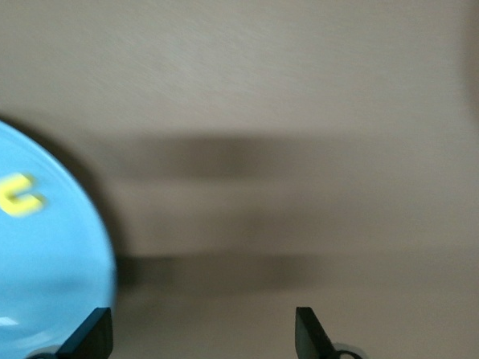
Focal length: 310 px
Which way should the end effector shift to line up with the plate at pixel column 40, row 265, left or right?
For the plate at pixel column 40, row 265, it's left.
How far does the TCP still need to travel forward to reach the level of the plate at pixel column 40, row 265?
It's 5.2cm.
